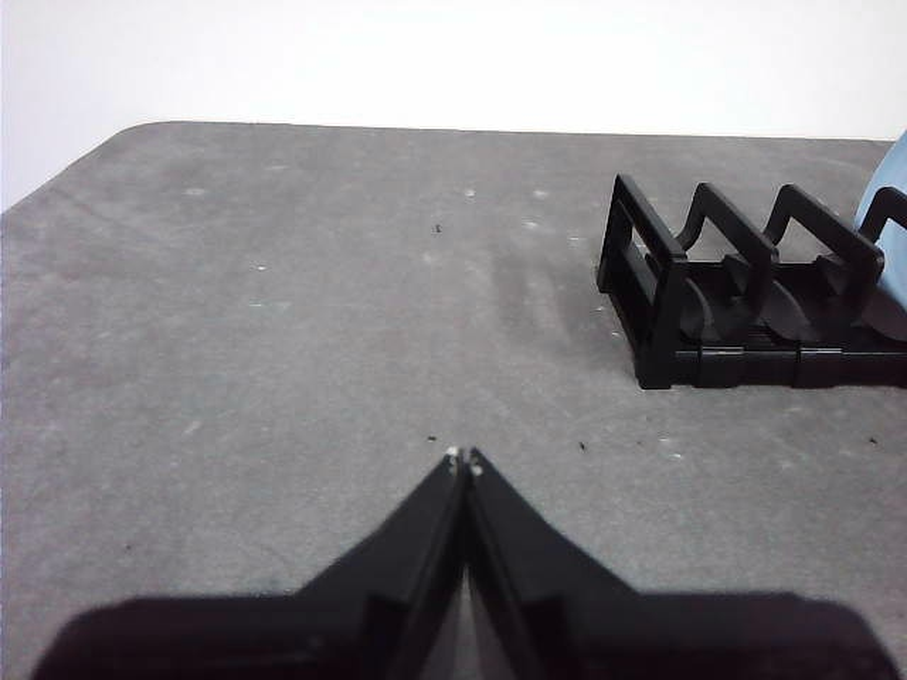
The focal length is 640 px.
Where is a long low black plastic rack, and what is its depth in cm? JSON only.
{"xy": [751, 318], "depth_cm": 34.5}
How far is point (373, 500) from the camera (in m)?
0.279
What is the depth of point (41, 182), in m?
0.782
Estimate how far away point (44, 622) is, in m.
0.225
